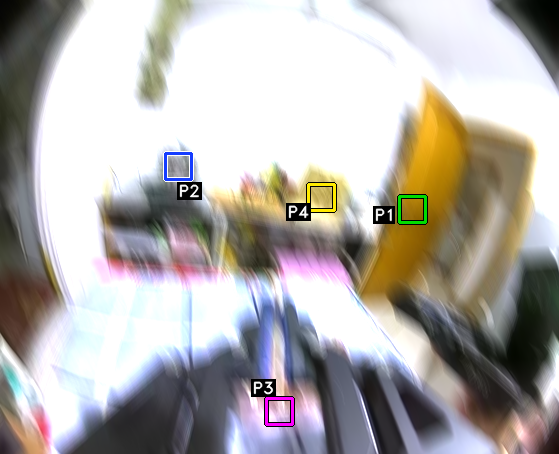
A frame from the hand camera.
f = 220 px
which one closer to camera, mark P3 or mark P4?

That would be mark P3.

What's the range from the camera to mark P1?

139.8cm, roughly.

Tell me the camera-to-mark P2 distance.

Roughly 104.1cm.

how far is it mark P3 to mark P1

Approximately 164.0cm.

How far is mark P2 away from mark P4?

They're about 82.0cm apart.

